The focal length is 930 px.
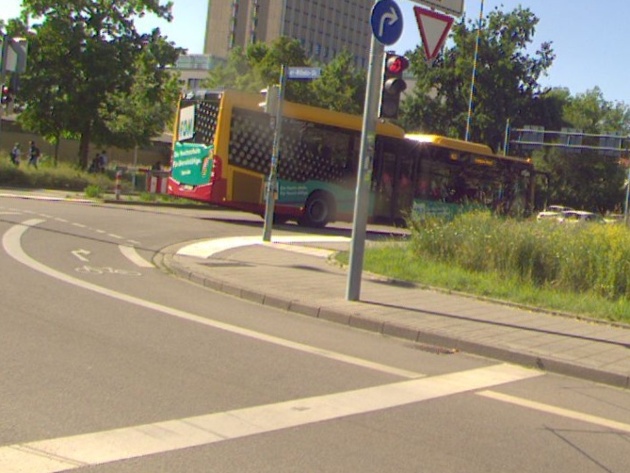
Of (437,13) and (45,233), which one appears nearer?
(437,13)

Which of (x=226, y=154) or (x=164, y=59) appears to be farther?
(x=164, y=59)

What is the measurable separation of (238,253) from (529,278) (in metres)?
5.50

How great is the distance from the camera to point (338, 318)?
36.9 feet

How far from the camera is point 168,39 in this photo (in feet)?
189

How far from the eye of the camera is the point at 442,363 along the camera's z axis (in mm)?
9310

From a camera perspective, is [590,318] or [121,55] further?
[121,55]

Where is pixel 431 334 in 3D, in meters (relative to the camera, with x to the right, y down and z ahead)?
(1.32, 1.06, 10.38)

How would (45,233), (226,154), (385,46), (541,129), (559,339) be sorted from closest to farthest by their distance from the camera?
(559,339) → (385,46) → (45,233) → (226,154) → (541,129)

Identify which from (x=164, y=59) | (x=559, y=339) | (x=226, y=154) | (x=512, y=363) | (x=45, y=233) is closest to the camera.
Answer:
(x=512, y=363)

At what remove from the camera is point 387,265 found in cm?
1560

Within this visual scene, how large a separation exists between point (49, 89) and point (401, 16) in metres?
44.3

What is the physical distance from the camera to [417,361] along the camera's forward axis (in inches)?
361

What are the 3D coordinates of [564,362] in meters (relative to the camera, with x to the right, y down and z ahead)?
(2.59, 1.26, 9.40)

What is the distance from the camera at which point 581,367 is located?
9.20 metres

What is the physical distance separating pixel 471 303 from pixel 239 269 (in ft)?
12.5

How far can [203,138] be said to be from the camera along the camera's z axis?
77.7 feet

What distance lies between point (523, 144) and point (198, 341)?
66.0 m

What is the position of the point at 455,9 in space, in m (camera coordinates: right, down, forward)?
(1.94, -3.01, 12.65)

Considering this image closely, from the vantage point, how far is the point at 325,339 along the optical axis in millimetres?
9927

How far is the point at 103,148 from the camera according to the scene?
62.0 metres

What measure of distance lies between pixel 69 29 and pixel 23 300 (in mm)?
48099

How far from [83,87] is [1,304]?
4355cm
